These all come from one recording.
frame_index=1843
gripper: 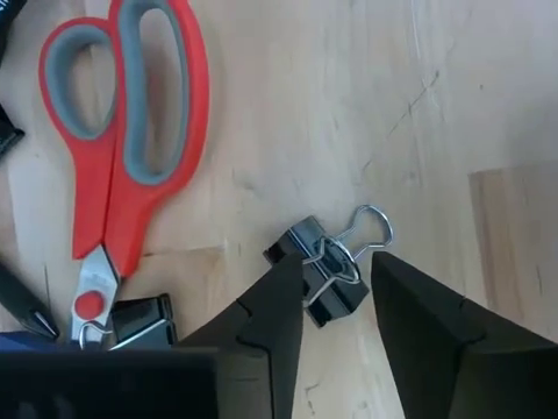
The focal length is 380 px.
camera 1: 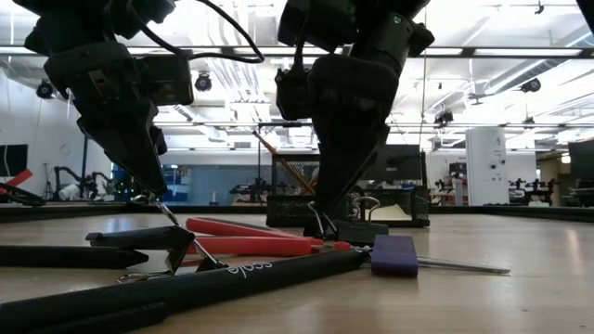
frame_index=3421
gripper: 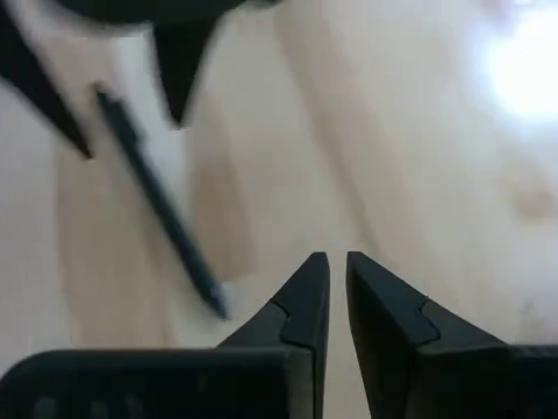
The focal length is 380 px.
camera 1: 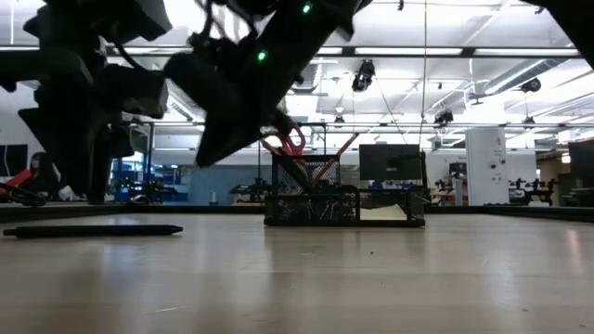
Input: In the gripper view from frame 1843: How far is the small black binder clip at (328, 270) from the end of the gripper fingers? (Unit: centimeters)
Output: Approx. 1.6cm.
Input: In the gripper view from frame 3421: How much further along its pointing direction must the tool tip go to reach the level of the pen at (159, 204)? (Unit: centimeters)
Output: Approx. 7.5cm.
